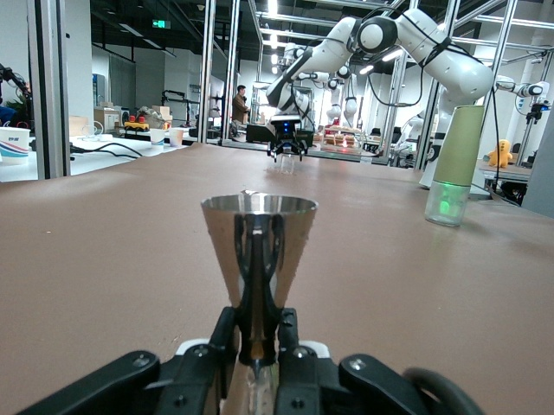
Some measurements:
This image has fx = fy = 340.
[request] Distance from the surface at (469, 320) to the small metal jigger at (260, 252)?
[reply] 0.29m
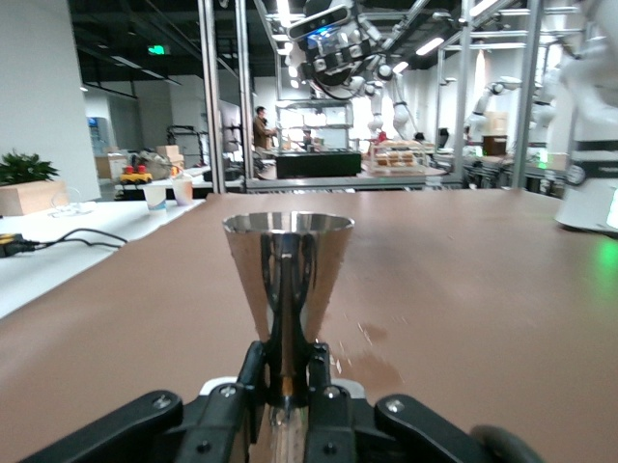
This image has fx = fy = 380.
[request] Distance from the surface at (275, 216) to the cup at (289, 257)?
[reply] 0.05m
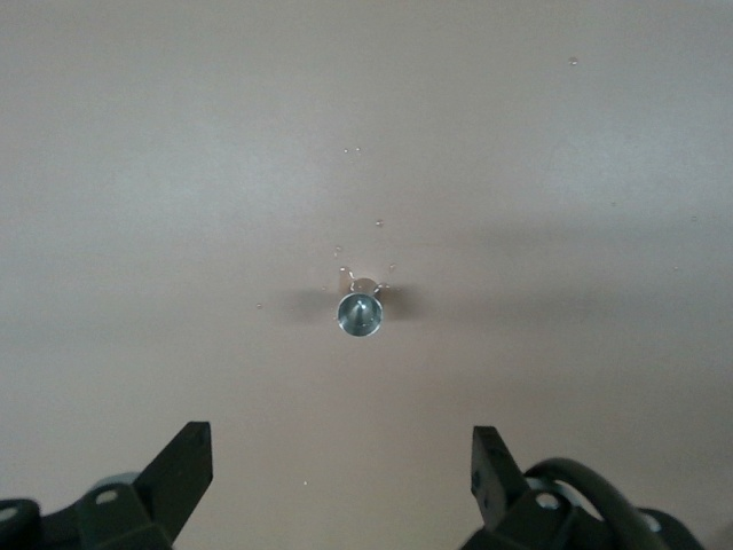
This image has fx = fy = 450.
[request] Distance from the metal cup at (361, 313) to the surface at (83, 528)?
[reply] 0.41m
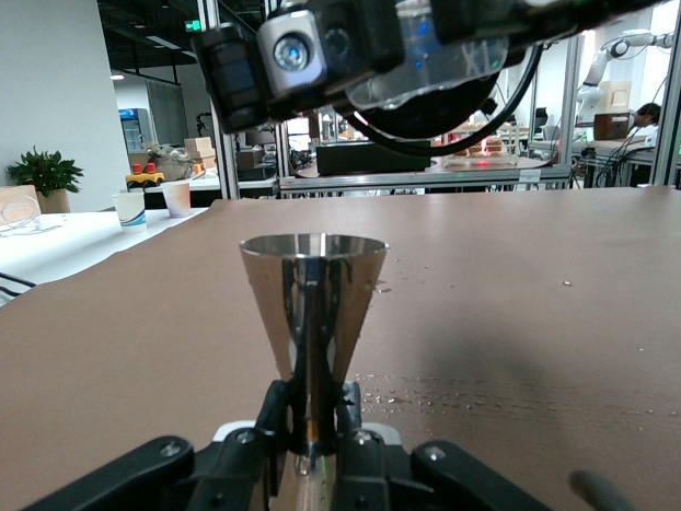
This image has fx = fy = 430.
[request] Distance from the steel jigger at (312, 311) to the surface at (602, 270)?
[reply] 0.53m
